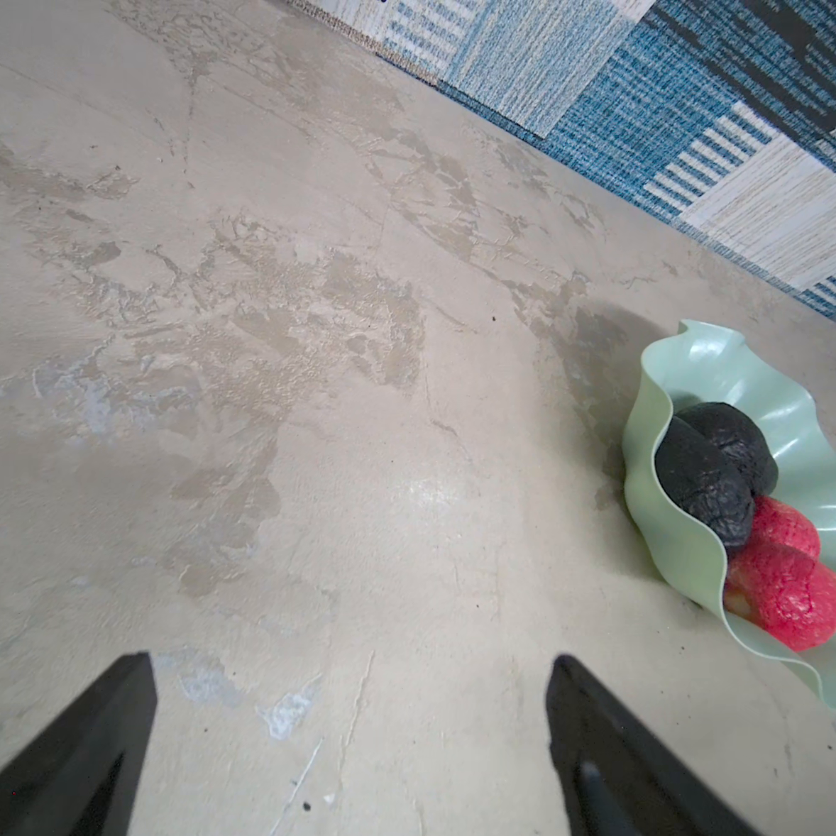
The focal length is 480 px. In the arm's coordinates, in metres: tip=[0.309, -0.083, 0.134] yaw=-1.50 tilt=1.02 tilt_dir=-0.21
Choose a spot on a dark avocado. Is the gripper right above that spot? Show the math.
Dark avocado: pixel (725, 427)
Going straight down, the gripper lands at: (217, 688)
Gap right in the image ≈ 0.320 m
Gap up in the image ≈ 0.147 m
Image right, in the arm's axes = (cos(yaw), sin(yaw)) = (cos(-1.50), sin(-1.50)) = (0.071, -0.997)
Image up, in the arm's axes = (-sin(yaw), cos(yaw)) = (0.997, 0.071)
Move = gap right × image right + gap up × image up = 0.320 × (0.071, -0.997) + 0.147 × (0.997, 0.071) = (0.169, -0.309) m
New position = tip + move = (0.309, -0.083) + (0.169, -0.309) = (0.478, -0.392) m
Length of the move = √(0.169² + (-0.309)²) = 0.352 m
Lined up (within 0.02 m)? 0.352 ≥ 0.02, so no
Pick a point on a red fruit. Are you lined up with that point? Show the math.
Red fruit: pixel (782, 590)
Going straight down, the gripper lands at: (217, 688)
Gap right in the image ≈ 0.302 m
Gap up in the image ≈ 0.044 m
Image right, in the arm's axes = (cos(yaw), sin(yaw)) = (cos(-1.50), sin(-1.50)) = (0.071, -0.997)
Image up, in the arm's axes = (-sin(yaw), cos(yaw)) = (0.997, 0.071)
Move = gap right × image right + gap up × image up = 0.302 × (0.071, -0.997) + 0.044 × (0.997, 0.071) = (0.065, -0.298) m
New position = tip + move = (0.309, -0.083) + (0.065, -0.298) = (0.374, -0.381) m
Length of the move = √(0.065² + (-0.298)²) = 0.305 m
Lined up (within 0.02 m)? 0.305 ≥ 0.02, so no
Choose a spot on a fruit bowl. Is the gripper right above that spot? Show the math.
Fruit bowl: pixel (702, 365)
Going straight down, the gripper lands at: (217, 688)
Gap right in the image ≈ 0.314 m
Gap up in the image ≈ 0.192 m
Image right, in the arm's axes = (cos(yaw), sin(yaw)) = (cos(-1.50), sin(-1.50)) = (0.071, -0.997)
Image up, in the arm's axes = (-sin(yaw), cos(yaw)) = (0.997, 0.071)
Move = gap right × image right + gap up × image up = 0.314 × (0.071, -0.997) + 0.192 × (0.997, 0.071) = (0.214, -0.299) m
New position = tip + move = (0.309, -0.083) + (0.214, -0.299) = (0.523, -0.382) m
Length of the move = √(0.214² + (-0.299)²) = 0.368 m
Lined up (within 0.02 m)? 0.368 ≥ 0.02, so no
